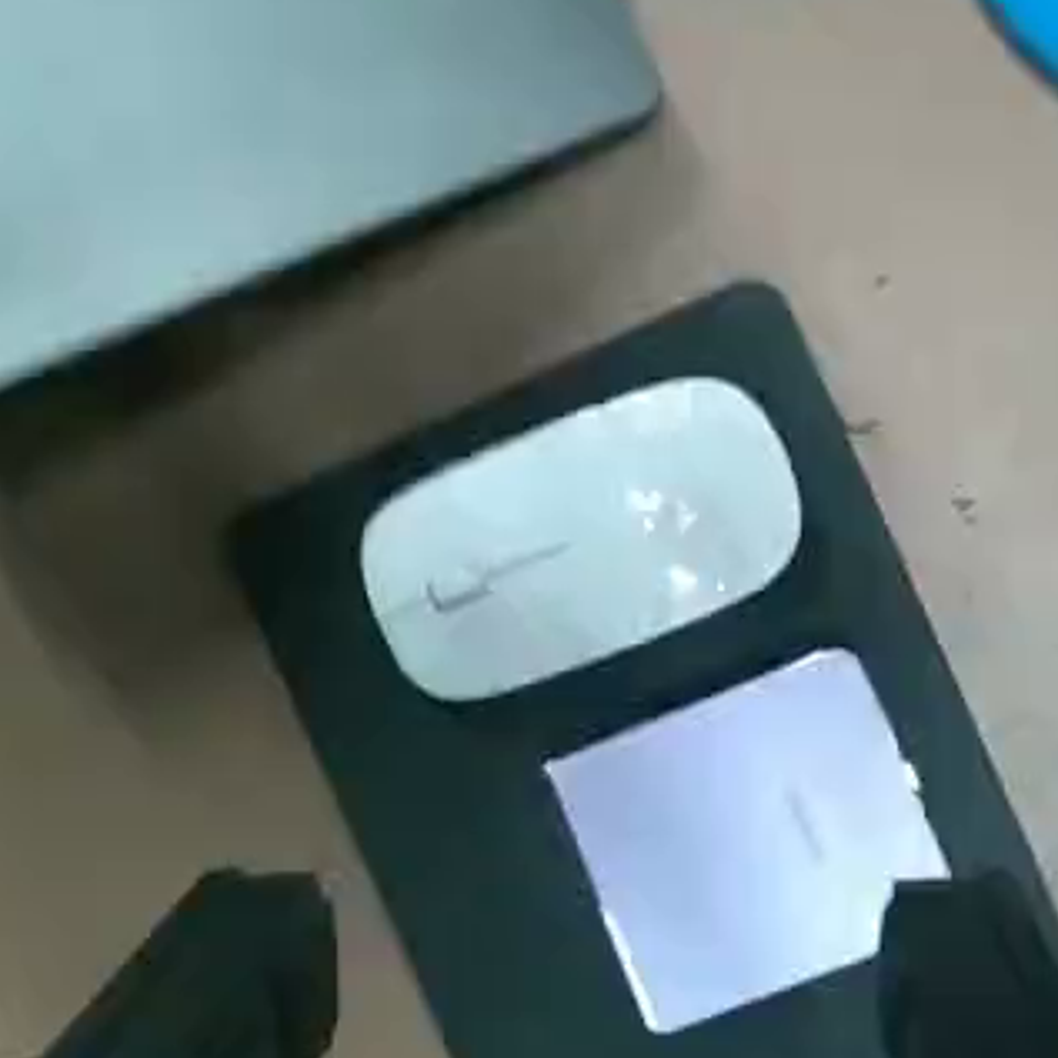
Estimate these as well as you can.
<question>Could you estimate how far the phone is from the camera? Measure in cm. Roughly is fine.</question>
<answer>33</answer>
<question>Any idea how wide the phone is? Measure in cm. Roughly is fine.</question>
<answer>9</answer>
<question>I'm curious how wide the white mouse is. Measure in cm. Roughly is fine.</question>
<answer>6</answer>
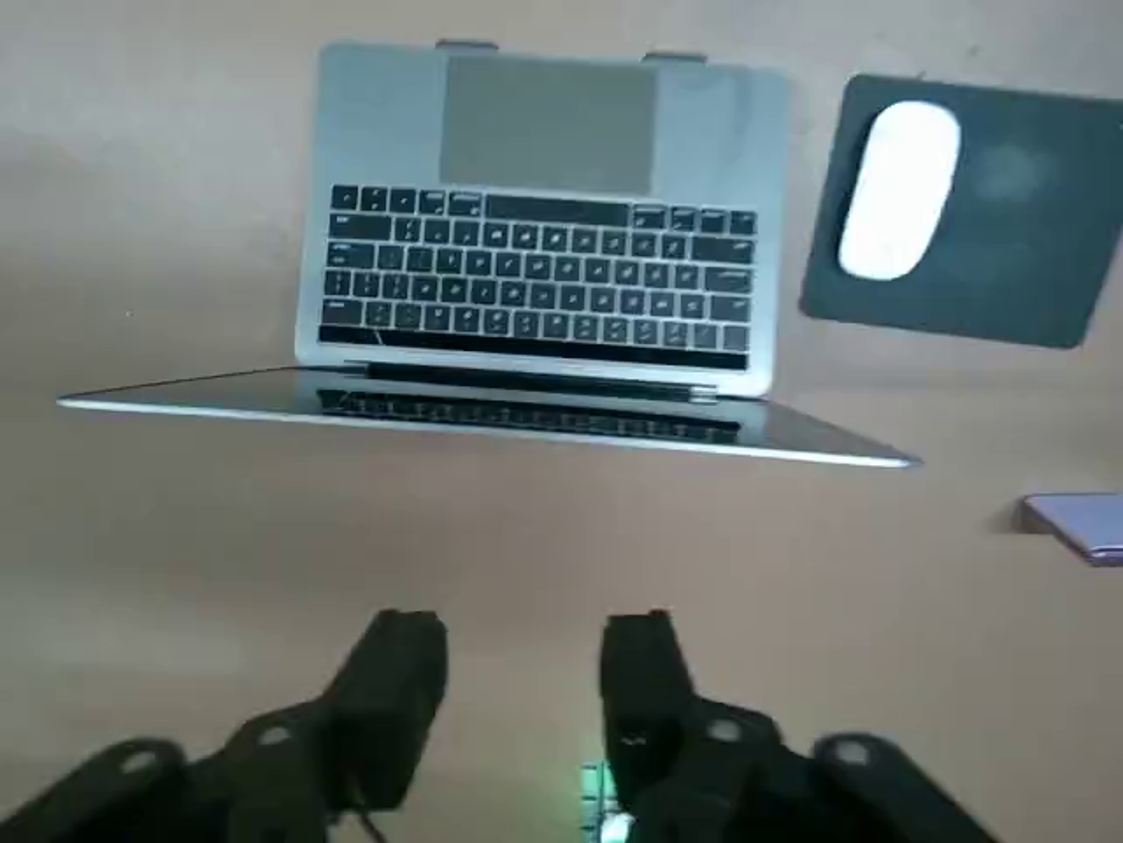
<question>Could you estimate how far the white mouse is from the camera? Measure in cm. Roughly is fine.</question>
<answer>45</answer>
